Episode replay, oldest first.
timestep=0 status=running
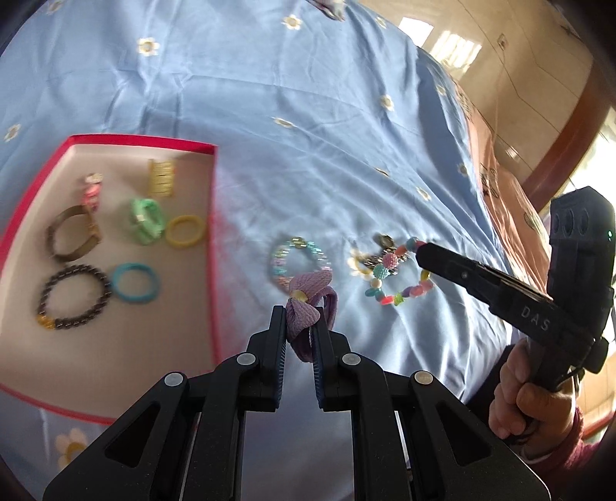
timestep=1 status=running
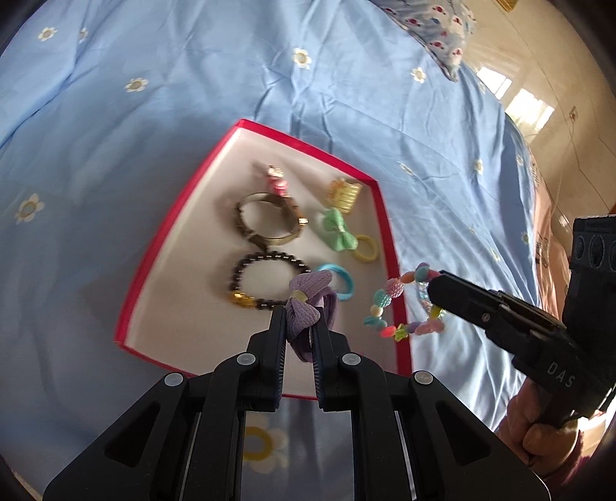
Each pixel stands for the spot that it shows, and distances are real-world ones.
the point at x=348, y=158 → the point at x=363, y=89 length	228 mm
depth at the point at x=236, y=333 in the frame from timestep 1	154 mm
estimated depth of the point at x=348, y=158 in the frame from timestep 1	372 mm
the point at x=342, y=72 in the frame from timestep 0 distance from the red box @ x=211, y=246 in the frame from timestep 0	550 mm
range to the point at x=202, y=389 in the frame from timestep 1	68 mm
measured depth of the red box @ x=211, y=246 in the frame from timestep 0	187 mm
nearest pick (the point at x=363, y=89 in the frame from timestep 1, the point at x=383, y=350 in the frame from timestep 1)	the point at x=383, y=350 in the frame from timestep 1
